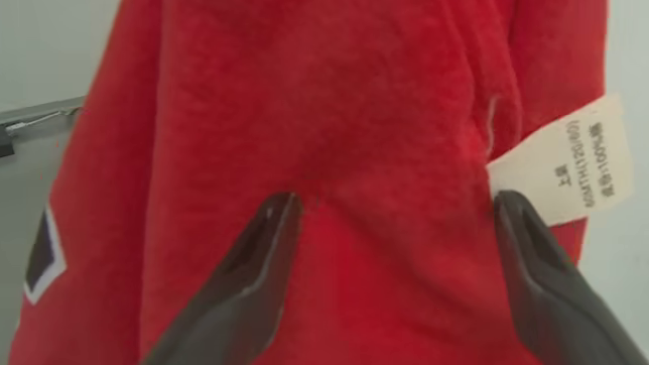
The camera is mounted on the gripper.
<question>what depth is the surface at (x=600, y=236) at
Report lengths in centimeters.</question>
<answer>57.0 cm</answer>
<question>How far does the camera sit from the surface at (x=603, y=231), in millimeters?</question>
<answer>566 mm</answer>
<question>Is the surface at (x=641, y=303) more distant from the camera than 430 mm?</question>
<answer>yes</answer>
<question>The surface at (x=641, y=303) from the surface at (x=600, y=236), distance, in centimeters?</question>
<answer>9.7 cm</answer>
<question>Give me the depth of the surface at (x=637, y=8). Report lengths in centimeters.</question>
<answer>47.3 cm</answer>
